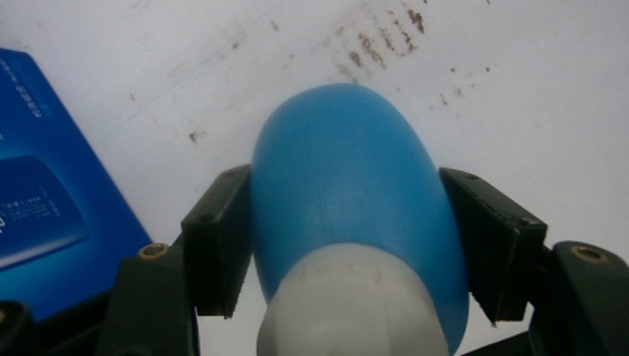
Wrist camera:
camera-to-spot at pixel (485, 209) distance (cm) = 7.8
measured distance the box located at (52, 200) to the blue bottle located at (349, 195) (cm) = 23.1
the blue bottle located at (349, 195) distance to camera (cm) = 7.7
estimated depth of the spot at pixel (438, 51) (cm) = 21.0
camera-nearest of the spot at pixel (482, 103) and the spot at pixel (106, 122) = spot at pixel (482, 103)
